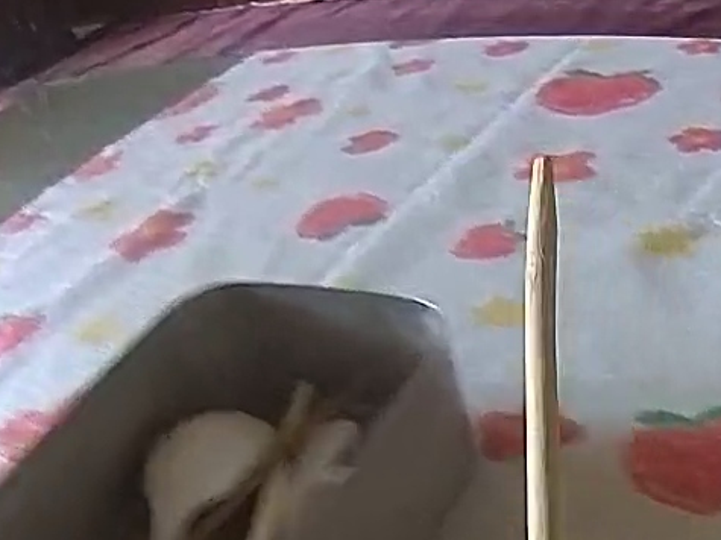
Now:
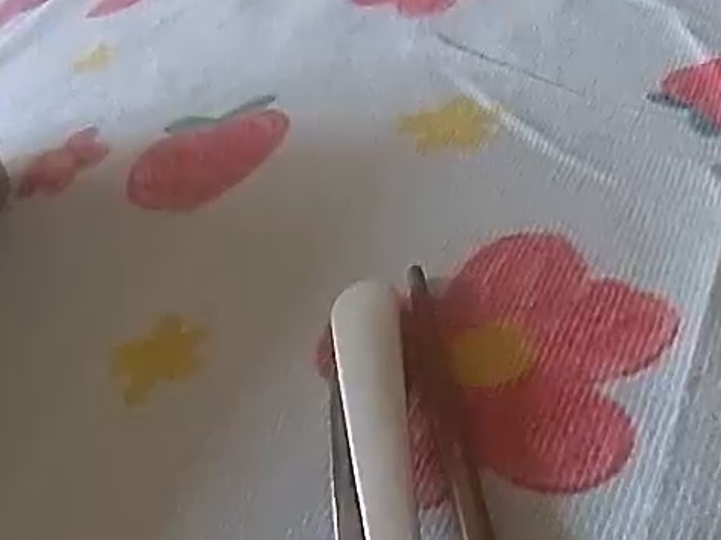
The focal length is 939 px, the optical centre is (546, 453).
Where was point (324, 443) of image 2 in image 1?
out of view
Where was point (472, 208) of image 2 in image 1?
out of view
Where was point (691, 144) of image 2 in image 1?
out of view
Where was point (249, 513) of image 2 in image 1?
out of view
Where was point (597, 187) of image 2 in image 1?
out of view
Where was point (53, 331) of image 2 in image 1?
out of view
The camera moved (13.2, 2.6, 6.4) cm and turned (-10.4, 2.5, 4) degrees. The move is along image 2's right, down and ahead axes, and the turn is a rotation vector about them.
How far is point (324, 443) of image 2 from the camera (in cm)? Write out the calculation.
Same point in image 1: out of view, so can't triangulate
Depth ≈ 17.1 cm
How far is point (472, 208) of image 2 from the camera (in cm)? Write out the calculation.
Same point in image 1: out of view, so can't triangulate
Depth ≈ 20.7 cm
